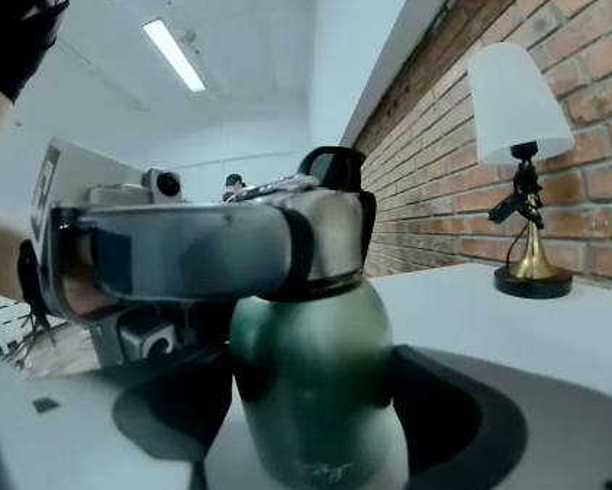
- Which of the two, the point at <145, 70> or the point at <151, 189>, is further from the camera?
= point at <145, 70>
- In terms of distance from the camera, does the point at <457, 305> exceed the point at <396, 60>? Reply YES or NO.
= NO
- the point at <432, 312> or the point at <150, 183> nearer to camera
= point at <150, 183>
